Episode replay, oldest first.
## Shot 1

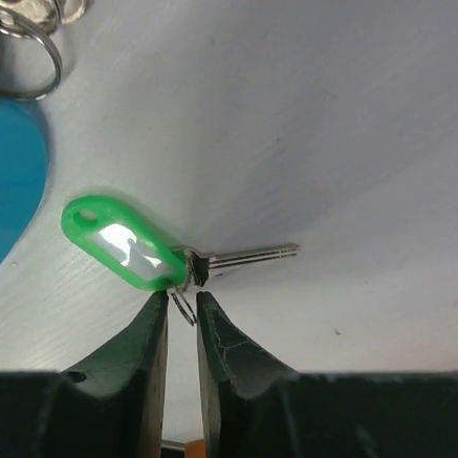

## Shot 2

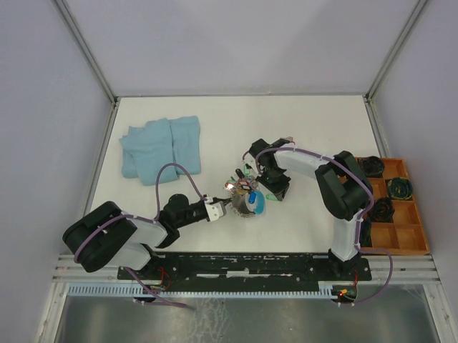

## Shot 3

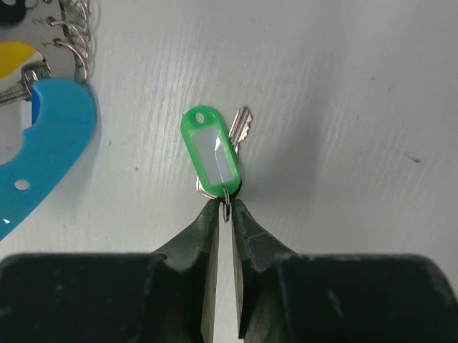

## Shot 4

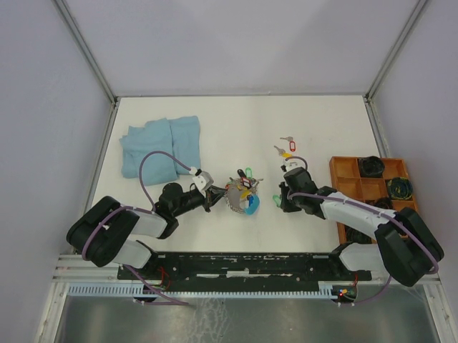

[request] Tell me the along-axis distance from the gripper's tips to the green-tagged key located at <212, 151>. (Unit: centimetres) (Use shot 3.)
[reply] Approx. 1.9 centimetres
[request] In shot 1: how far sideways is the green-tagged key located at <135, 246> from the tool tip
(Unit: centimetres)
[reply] 1.4 centimetres left
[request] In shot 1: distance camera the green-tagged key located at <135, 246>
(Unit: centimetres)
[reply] Approx. 12.9 centimetres
